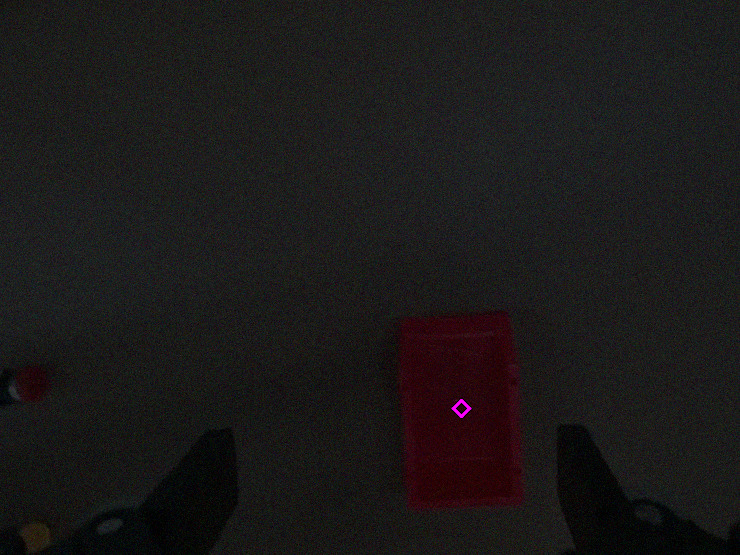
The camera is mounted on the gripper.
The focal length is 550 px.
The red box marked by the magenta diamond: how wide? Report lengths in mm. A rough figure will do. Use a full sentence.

In reality, the red box marked by the magenta diamond is 111 mm wide.

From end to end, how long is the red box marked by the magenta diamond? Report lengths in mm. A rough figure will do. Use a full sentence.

The physical length of the red box marked by the magenta diamond comes to roughly 182 mm.

